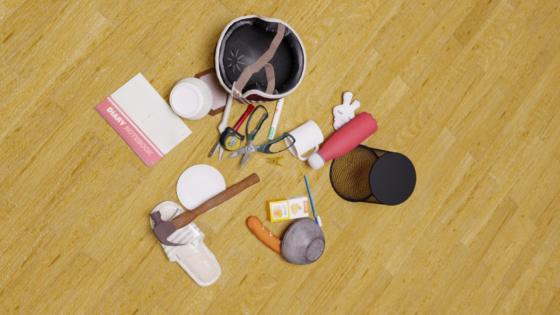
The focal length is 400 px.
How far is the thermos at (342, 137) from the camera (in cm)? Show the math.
Opposite edges: (310, 165), (373, 118)
Actual size across the view ≈ 23.6 cm
Size in pixels = sqrt((373 - 310)^2 + (165 - 118)^2) = 79 px
Distance = focal length * actual size / size in pixels = 400 * 23.6 / 79 = 119.5 cm
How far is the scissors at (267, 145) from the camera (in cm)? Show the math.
Opposite edges: (227, 157), (265, 119)
Actual size across the view ≈ 15.2 cm
Size in pixels = sqrt((265 - 227)^2 + (157 - 119)^2) = 54 px
Distance = focal length * actual size / size in pixels = 400 * 15.2 / 54 = 112.6 cm
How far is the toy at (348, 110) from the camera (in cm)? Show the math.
Opposite edges: (356, 99), (335, 129)
Actual size across the view ≈ 11.3 cm
Size in pixels = sqrt((356 - 335)^2 + (129 - 99)^2) = 37 px
Distance = focal length * actual size / size in pixels = 400 * 11.3 / 37 = 122.2 cm
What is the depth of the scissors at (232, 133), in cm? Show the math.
Opposite edges: (230, 95), (210, 157)
Actual size across the view ≈ 18.3 cm
Size in pixels = sqrt((230 - 210)^2 + (157 - 95)^2) = 65 px
Distance = focal length * actual size / size in pixels = 400 * 18.3 / 65 = 112.6 cm
